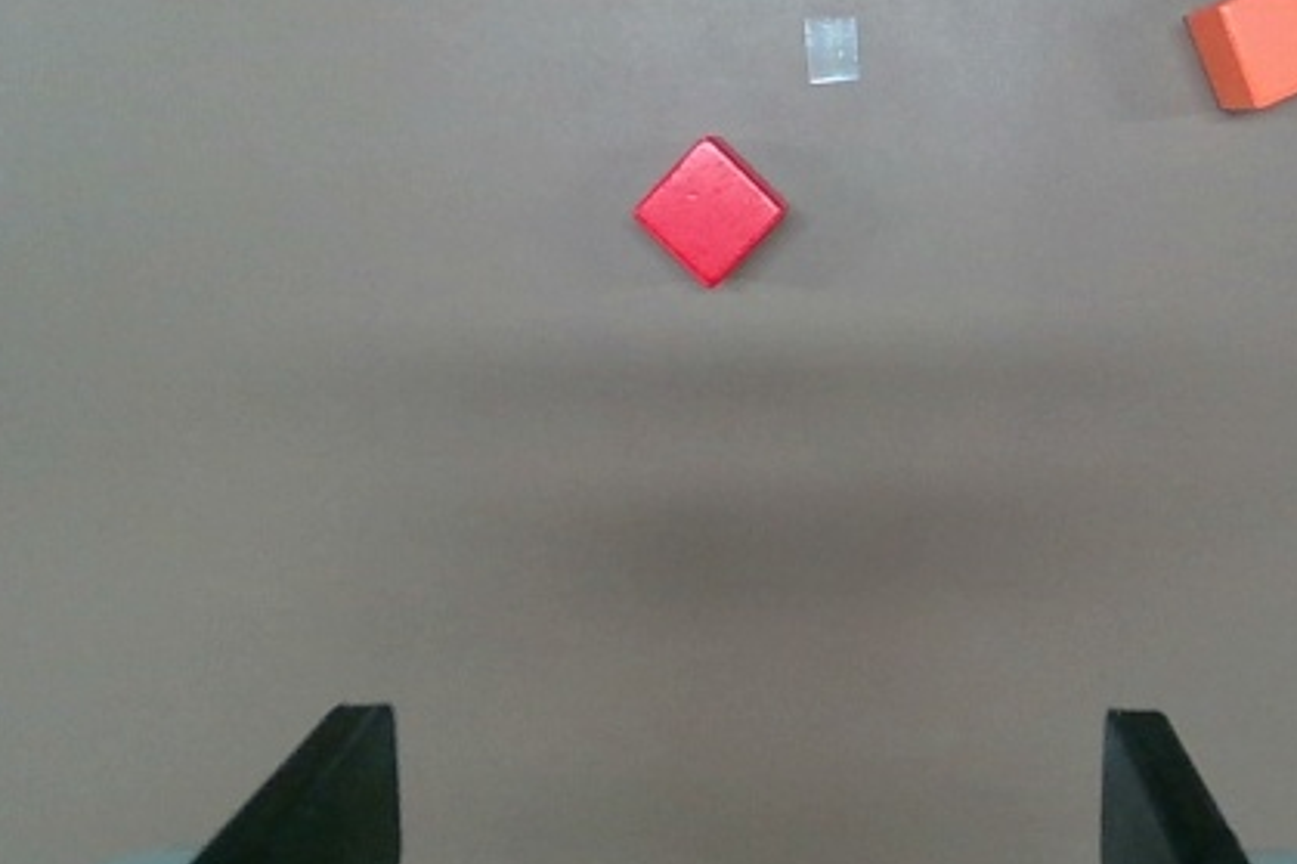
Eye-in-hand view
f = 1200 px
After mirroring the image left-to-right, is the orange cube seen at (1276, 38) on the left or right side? left
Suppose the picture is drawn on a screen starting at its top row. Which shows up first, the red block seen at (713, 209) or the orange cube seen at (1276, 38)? the orange cube
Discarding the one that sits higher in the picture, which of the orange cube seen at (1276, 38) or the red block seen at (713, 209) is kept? the red block
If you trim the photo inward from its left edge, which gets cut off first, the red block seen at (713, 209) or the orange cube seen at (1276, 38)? the red block
